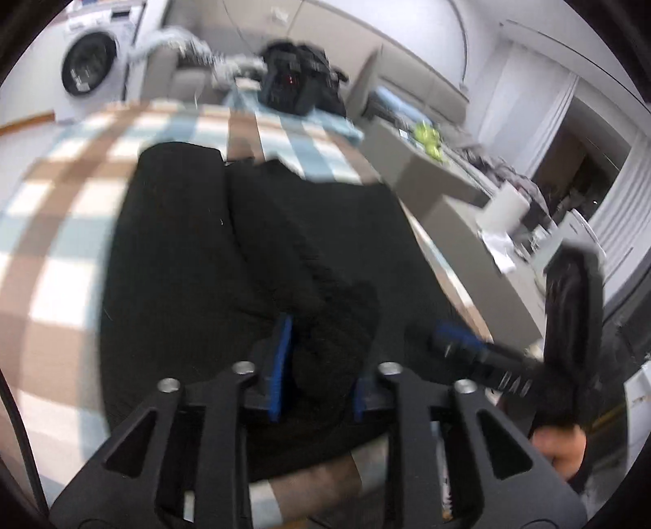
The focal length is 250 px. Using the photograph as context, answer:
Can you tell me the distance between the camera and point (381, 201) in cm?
37.8

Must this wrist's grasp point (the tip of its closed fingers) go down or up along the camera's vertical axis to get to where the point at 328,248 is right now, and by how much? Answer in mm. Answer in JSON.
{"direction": "up", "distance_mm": 45}

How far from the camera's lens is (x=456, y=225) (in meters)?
0.460

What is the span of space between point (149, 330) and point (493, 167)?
296.5 centimetres

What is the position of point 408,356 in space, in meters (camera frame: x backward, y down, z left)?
(-0.214, 0.094, -0.086)

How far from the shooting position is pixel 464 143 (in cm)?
234.5

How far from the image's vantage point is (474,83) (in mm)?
2875

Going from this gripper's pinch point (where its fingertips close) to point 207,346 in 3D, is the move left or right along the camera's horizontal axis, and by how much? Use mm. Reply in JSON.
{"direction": "left", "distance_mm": 77}

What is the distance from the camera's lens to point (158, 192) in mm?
224

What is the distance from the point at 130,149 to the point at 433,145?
1.045 meters

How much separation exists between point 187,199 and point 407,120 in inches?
104.11

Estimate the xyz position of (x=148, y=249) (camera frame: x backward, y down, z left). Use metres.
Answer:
(-0.184, -0.006, 0.147)

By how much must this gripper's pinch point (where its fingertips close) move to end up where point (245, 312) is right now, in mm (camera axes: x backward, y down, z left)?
(-56, 8, 55)

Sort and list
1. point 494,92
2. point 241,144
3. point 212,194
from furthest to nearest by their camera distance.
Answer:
point 494,92 → point 241,144 → point 212,194

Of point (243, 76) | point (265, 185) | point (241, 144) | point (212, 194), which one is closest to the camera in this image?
point (212, 194)

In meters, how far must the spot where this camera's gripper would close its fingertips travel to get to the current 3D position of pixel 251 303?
0.082

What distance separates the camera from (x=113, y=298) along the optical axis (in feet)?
0.479

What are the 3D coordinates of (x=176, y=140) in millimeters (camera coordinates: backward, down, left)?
(-347, -198, 240)

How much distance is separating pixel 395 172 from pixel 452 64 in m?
3.405

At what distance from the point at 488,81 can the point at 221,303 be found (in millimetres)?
4983

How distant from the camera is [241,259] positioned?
22.1 cm

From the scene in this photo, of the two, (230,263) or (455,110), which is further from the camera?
(455,110)

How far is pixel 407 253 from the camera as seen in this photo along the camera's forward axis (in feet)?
1.069

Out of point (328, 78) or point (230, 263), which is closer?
point (230, 263)

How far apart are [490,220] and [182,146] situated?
60.1cm

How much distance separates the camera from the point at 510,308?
0.345 meters
